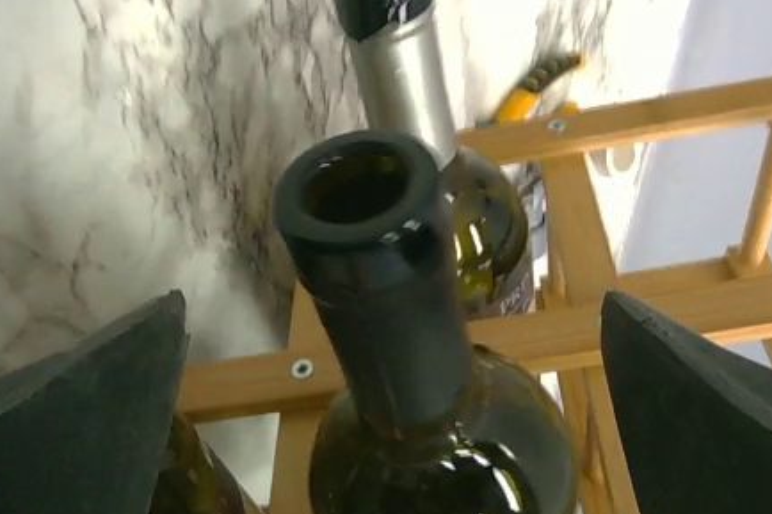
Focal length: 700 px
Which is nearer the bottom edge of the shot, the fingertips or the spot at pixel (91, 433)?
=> The spot at pixel (91, 433)
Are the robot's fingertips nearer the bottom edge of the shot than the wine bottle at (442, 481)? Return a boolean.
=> False
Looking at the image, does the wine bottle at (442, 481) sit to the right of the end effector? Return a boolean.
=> True
